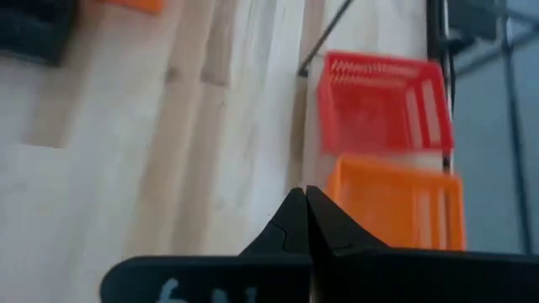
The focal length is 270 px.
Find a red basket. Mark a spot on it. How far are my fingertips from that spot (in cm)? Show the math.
Where the fingertips would meet: pixel (299, 200), depth ≈ 10.9 cm
Red basket: pixel (382, 106), depth ≈ 37.4 cm
Forward = object depth − fingertip depth = 37.4 − 10.9 = 26.5 cm
Right of the fingertips ≈ 14.1 cm
Down from the fingertips ≈ -8.4 cm
Total distance = √(forward² + right² + down²) = √(26.5² + 14.1² + (-8.4)²) = 31.2 cm
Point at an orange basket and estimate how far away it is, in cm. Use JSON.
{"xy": [401, 201], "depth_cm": 35.0}
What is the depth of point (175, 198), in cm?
32.4
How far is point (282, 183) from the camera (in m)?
0.357
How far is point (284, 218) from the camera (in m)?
0.076
